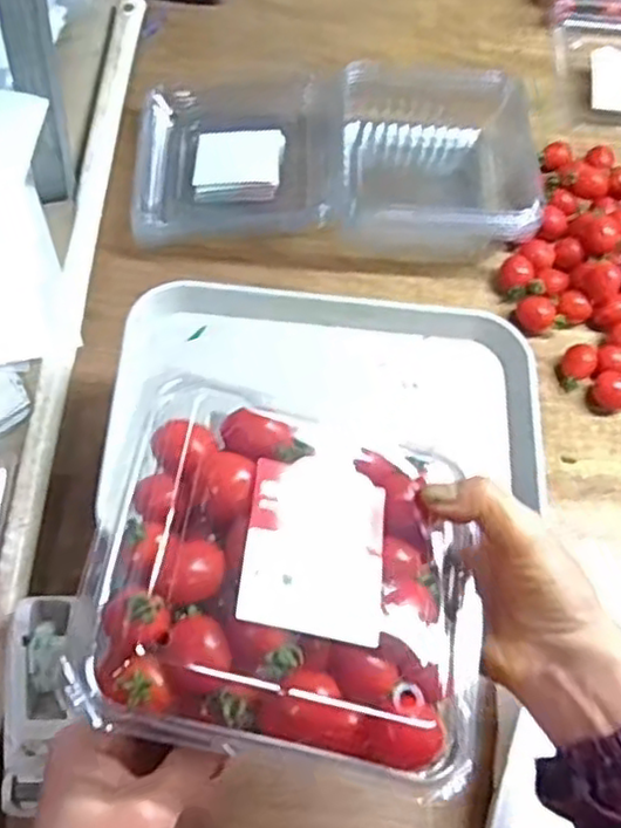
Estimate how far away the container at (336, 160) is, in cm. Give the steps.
Edge pixels: (136, 150), (539, 171)
Real size: about 36.9 cm
Apparent size = sqrt((539 - 136)^2 + (171 - 150)^2) = 404 px
Focal length: about 790 px
Distance = focal length * real size / apparent size = 790 * 36.9 / 404 = 72.2 cm
